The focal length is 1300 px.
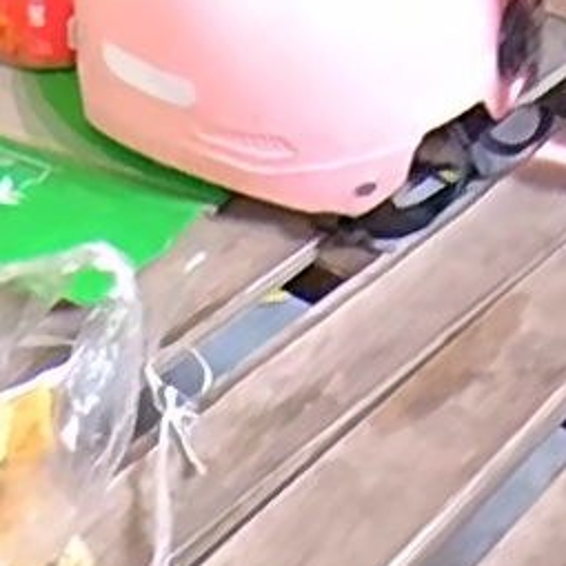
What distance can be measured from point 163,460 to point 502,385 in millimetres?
144

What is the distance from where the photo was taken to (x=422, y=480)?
0.48 metres

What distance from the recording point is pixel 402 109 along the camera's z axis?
602 mm

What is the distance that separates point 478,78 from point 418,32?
44 millimetres

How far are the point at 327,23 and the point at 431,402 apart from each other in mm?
176

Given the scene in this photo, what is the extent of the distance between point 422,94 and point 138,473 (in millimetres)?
231

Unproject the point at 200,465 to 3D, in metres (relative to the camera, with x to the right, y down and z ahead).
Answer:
(-0.031, 0.069, 0.490)

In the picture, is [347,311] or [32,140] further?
[32,140]

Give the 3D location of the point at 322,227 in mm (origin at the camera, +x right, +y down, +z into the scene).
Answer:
(19, -26, 614)

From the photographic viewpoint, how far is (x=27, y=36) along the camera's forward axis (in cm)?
71.0

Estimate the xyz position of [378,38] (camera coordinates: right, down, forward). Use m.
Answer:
(0.043, -0.109, 0.588)

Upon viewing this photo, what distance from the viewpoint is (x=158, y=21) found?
571mm

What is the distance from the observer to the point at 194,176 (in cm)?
61.6

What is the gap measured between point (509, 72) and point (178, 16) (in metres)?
0.17

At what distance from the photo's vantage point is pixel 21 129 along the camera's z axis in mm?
673

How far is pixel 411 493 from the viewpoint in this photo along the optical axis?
0.48 meters

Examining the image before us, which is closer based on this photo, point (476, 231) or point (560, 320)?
point (560, 320)

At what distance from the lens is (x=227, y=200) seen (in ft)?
2.03

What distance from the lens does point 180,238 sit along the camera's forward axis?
59.6 centimetres

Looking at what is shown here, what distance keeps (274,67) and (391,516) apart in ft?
0.69

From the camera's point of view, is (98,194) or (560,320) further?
(98,194)
